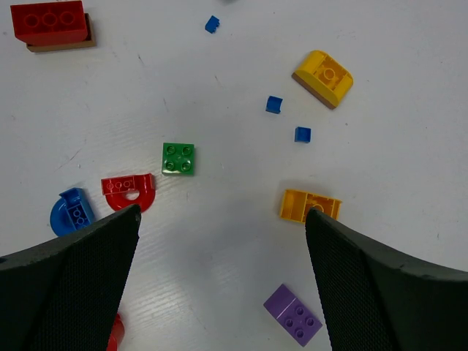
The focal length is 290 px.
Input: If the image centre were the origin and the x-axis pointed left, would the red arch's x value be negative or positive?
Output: positive
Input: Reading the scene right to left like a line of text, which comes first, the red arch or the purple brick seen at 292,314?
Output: the purple brick
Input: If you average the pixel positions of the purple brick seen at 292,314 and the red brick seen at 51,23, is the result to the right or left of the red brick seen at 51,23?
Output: right
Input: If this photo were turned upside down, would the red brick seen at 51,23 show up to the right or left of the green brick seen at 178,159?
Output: right
